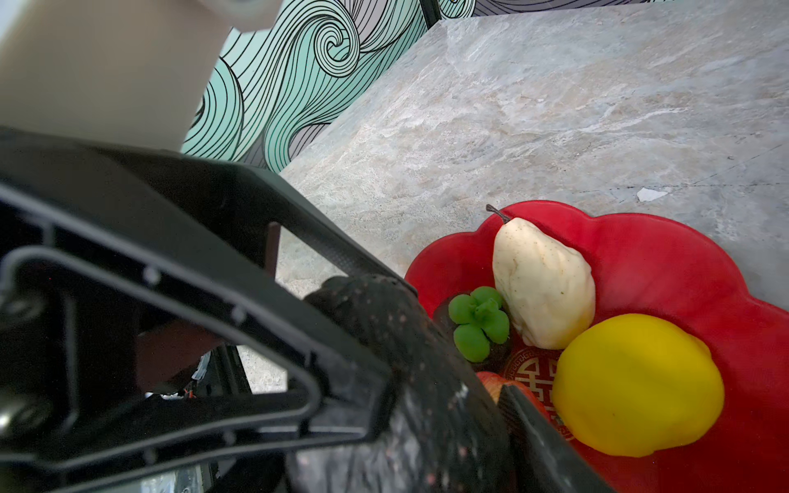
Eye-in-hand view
Checking alignment with the yellow lemon seen at (637, 384): does the arm go left or right? right
what's the forward distance to the yellow lemon seen at (637, 384) from the fingertips along the approach axis
(Unit: centimeters) Leave out the unit. 3.5
how far is the hand from the red scalloped fruit bowl seen at (664, 272) at the finger tips
(Unit: centimeters) Leave out the unit. 19.7
